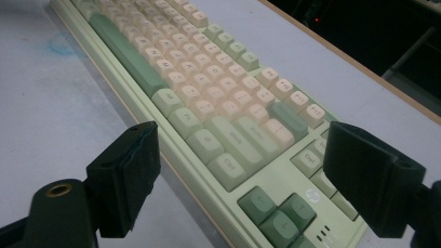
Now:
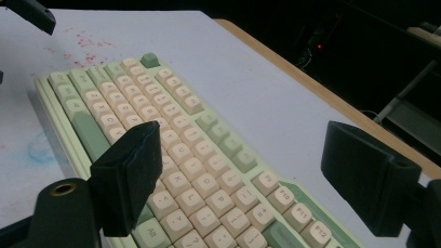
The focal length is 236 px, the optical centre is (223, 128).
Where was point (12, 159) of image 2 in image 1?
[36, 49]
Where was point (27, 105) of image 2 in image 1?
[42, 12]
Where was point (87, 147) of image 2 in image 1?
[106, 40]
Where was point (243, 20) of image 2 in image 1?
out of view
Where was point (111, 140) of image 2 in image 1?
[127, 35]
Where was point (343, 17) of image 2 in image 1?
out of view
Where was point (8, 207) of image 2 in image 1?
[39, 80]
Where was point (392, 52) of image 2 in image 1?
[389, 23]
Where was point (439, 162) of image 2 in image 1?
hidden
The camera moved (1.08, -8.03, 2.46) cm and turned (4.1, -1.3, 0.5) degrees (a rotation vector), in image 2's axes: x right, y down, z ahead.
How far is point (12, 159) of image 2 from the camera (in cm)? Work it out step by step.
Match in image 1: (36, 49)
Lens distortion: small
With the camera's turn undone = (36, 49) rotated by (-4.1, 1.3, -0.5) degrees = (48, 70)
Disparity in y = 70 - 159 = -89 px
Pixels from centre = 70 - 128 = -58 px
Depth = (focal length * move down - pixels from centre * move ahead) / disparity = (236 * (-8.03) - (-58) * 2.46) / (-89) = (-1895.08 - (-142.68)) / (-89) = -1752.4 / (-89) = 19.7 cm
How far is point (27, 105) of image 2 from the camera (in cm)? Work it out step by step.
Match in image 1: (42, 12)
Lens distortion: small
With the camera's turn undone = (42, 12) rotated by (-4.1, 1.3, -0.5) degrees = (55, 35)
Disparity in y = 35 - 105 = -70 px
Pixels from centre = 35 - 128 = -93 px
Depth = (focal length * move down - pixels from centre * move ahead) / disparity = (236 * (-8.03) - (-93) * 2.46) / (-70) = (-1895.08 - (-228.78)) / (-70) = -1666.3 / (-70) = 23.8 cm
